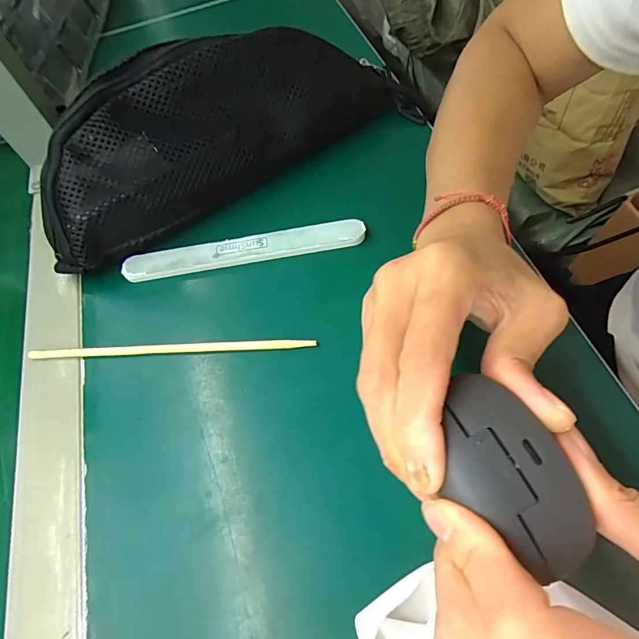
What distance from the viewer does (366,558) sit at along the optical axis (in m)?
0.201

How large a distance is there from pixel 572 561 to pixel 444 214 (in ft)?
0.560

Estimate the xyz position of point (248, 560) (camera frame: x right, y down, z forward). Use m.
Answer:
(-0.035, 0.120, 0.205)

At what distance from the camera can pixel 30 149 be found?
35.6 centimetres

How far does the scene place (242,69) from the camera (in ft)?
0.928

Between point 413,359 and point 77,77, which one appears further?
point 77,77

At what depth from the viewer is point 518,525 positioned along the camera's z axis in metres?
0.127

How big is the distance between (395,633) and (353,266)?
0.664ft

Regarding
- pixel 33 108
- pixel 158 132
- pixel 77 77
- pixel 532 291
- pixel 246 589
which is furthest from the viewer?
pixel 77 77

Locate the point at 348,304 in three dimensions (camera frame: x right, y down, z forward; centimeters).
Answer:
(1.9, -1.0, 26.8)

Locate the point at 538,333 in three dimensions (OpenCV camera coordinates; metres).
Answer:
(0.087, 0.005, 0.164)

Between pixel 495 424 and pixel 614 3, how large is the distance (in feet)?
0.781

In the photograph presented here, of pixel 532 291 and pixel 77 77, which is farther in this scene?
pixel 77 77

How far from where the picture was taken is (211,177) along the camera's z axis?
294 mm

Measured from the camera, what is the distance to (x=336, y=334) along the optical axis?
0.851 feet

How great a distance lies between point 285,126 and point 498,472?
27.4cm

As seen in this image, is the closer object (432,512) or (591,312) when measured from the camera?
(432,512)

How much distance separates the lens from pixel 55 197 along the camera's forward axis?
10.45 inches

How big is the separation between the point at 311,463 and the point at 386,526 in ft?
0.162

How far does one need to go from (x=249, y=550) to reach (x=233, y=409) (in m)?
0.075

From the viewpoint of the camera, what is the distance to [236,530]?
211 mm

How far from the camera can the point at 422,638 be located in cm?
17.5

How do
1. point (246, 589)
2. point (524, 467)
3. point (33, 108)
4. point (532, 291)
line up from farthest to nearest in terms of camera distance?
point (33, 108) → point (246, 589) → point (532, 291) → point (524, 467)
